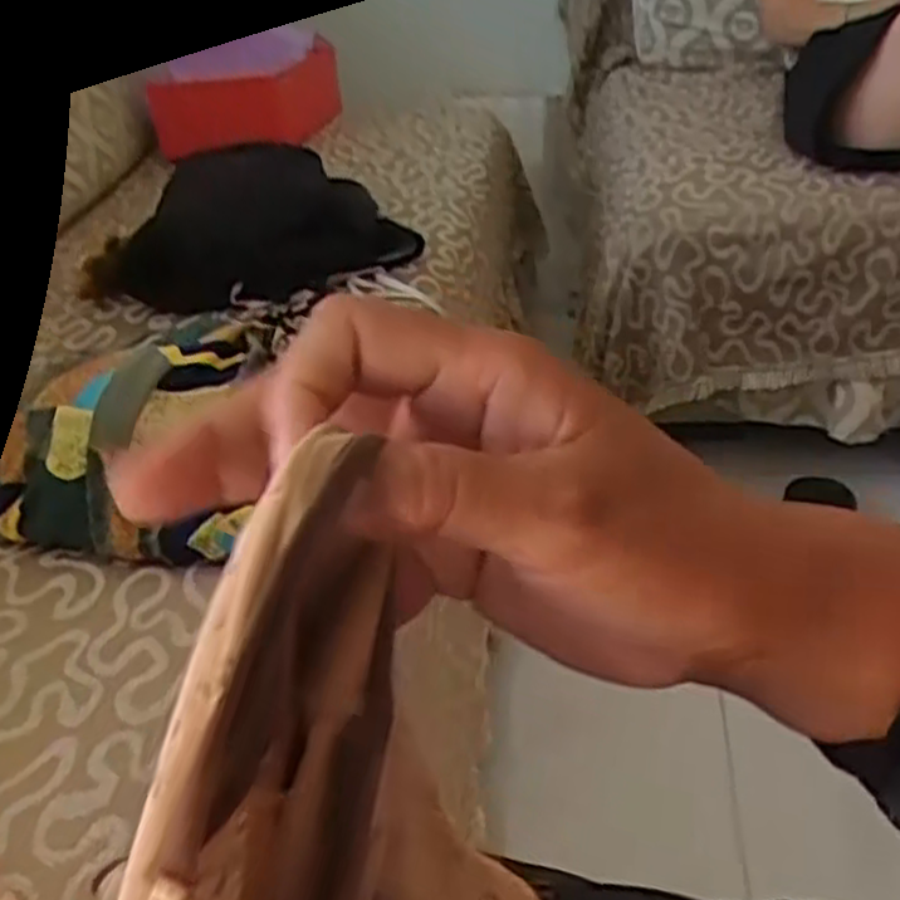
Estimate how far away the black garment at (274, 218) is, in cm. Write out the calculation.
Opposite edges: (81, 286), (424, 241)
Actual size ≈ 37.3 cm
Apparent size = √((424 − 81)² + (286 − 241)²) = 346 px
Focal length ≈ 950 px
Distance = focal length × actual size ÷ apparent size = 950 × 37.3 ÷ 346 = 102.4 cm
